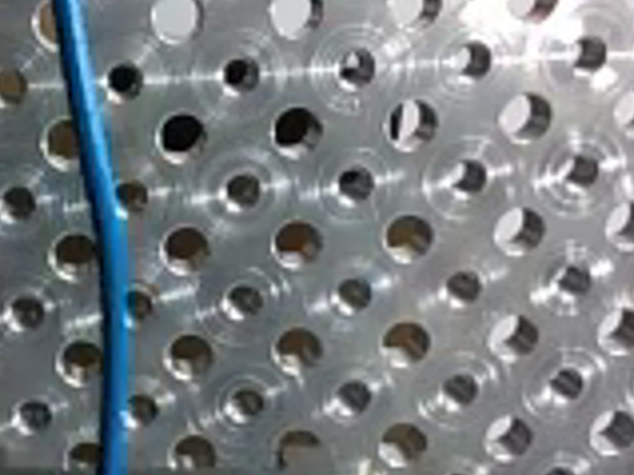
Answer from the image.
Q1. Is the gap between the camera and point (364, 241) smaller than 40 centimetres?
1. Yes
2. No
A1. 1.

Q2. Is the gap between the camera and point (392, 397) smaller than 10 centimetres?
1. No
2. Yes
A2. 1.

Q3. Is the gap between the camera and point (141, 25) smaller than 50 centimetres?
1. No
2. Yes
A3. 2.

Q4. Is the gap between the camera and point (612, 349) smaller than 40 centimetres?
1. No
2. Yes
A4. 2.

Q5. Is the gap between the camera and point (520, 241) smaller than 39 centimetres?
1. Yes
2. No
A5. 1.

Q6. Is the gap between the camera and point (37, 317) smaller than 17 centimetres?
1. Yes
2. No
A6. 2.

